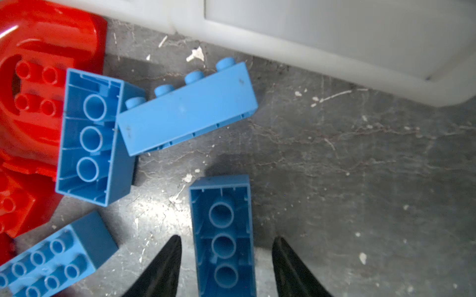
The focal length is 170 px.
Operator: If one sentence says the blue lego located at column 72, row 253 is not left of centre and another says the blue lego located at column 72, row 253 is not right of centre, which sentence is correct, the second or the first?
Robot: The second.
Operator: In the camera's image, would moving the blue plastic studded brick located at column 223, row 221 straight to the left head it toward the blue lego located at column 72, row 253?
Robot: Yes.
